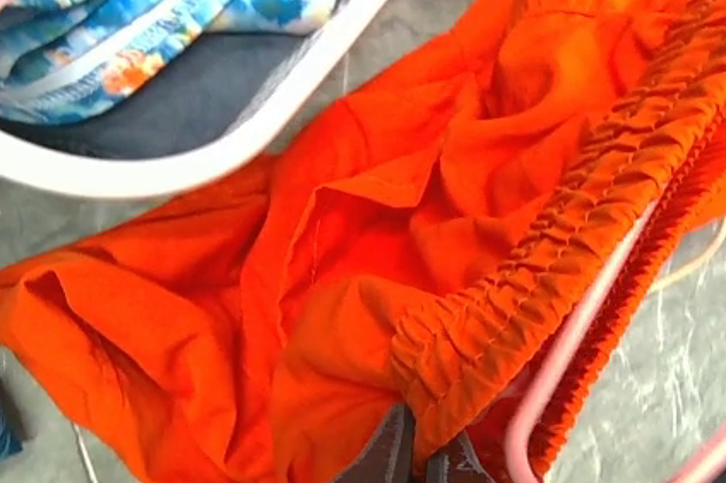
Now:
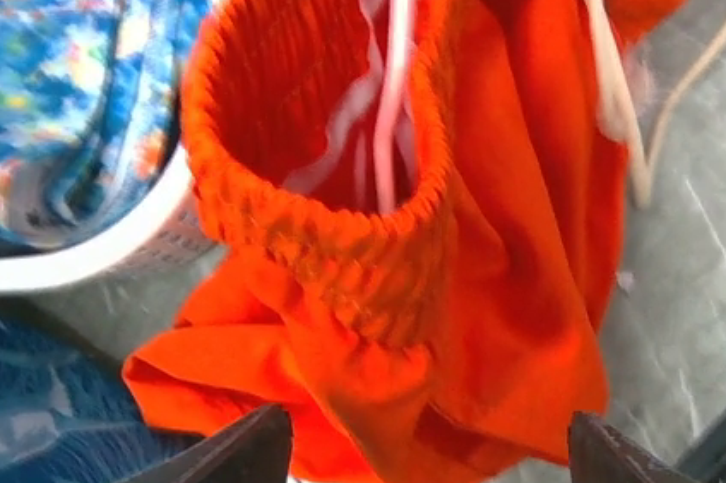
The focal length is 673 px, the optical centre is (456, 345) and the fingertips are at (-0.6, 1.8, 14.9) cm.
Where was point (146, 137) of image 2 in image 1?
[140, 55]
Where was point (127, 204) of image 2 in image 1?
[79, 107]
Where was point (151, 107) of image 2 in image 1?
[164, 31]
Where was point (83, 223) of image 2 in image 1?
[8, 90]
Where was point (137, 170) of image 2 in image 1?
[108, 79]
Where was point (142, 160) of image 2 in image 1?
[121, 73]
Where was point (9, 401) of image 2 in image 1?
out of view
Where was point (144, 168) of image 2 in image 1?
[118, 83]
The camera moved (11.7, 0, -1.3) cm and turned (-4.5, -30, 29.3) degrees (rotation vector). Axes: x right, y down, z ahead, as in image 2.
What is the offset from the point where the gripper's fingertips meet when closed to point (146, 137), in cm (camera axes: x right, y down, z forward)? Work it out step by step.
Same point in image 1: (140, 55)
Lens distortion: small
Corrected for the turn = (140, 55) rotated by (4.5, 30, -29.3) degrees = (396, 126)
Disparity in x = 396 − 146 = 250 px
Pixels from centre = 396 − 456 = -60 px
Depth = (focal length × move right − pixels from centre × move ahead) ÷ disparity = (673 × 11.7 − (-60) × (-1.3)) ÷ 250 = (7874.1 − 78) ÷ 250 = 7796.1 ÷ 250 = 31.2 cm
Right of the camera = (x − centre x) × depth ÷ focal length = (146 − 456) × 31.2 ÷ 673 = -14.4 cm
Down from the camera = (y − centre y) × depth ÷ focal length = (137 − 345) × 31.2 ÷ 673 = -9.6 cm
Offset = (right, down, depth) − fingertips = (-14.4, -9.6, 31.2) − (-0.6, 1.8, 14.9) = (-13.8, -11.4, 16.3) cm
Is that point where the fingertips would close? no
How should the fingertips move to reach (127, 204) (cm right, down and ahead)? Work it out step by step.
Same point in image 1: (79, 107)
Lens distortion: small
Corrected for the turn = (79, 107) rotated by (4.5, 30, -29.3) degrees = (381, 196)
Disparity in x = 381 − 127 = 254 px
Pixels from centre = 381 − 456 = -75 px
Depth = (focal length × move right − pixels from centre × move ahead) ÷ disparity = (673 × 11.7 − (-75) × (-1.3)) ÷ 254 = (7874.1 − 97.5) ÷ 254 = 7776.6 ÷ 254 = 30.6 cm
Right of the camera ≈ -15.1 cm
Down from the camera ≈ -6.5 cm
Offset = (right, down, depth) − fingertips = (-15.1, -6.5, 30.6) − (-0.6, 1.8, 14.9) = (-14.5, -8.3, 15.7) cm
Is that point where the fingertips would close? no
